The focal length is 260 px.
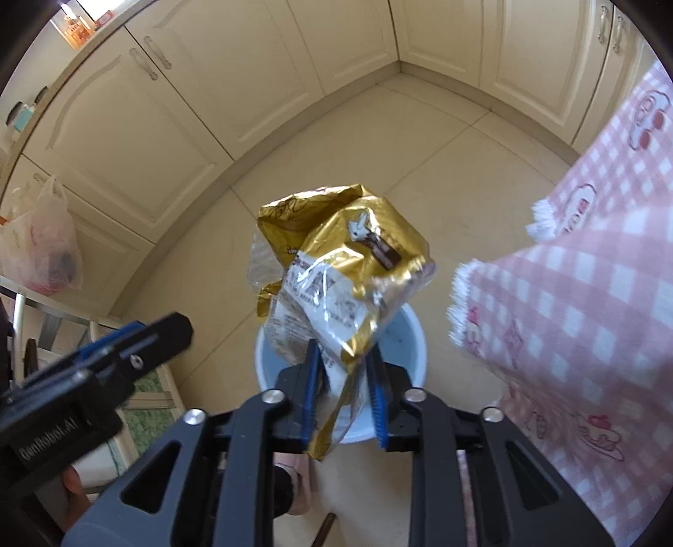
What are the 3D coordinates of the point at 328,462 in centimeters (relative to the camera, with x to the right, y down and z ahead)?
(-2.4, 42.8, 50.9)

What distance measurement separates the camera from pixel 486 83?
2.009 ft

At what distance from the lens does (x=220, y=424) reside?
0.07 metres

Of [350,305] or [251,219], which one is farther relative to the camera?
[251,219]

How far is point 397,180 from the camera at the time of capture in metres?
0.70

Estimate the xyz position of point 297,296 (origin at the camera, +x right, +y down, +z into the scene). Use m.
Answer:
(-0.019, 0.007, 0.118)

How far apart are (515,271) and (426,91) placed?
106.7cm

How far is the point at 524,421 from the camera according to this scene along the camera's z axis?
19.3cm

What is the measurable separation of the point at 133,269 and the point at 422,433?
108.0 cm

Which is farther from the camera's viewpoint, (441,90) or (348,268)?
(441,90)

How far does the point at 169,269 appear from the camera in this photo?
2.717ft

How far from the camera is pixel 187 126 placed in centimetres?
57.8

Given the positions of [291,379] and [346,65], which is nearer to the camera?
[291,379]

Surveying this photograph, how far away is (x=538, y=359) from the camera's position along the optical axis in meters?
0.11

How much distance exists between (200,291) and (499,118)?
1.24 metres

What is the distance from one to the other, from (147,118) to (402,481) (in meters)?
1.14

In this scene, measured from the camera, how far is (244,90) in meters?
0.61

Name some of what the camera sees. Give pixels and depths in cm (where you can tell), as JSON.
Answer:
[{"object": "plastic bag", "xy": [40, 248]}, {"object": "gold snack bag", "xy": [341, 269], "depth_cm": 11.0}]
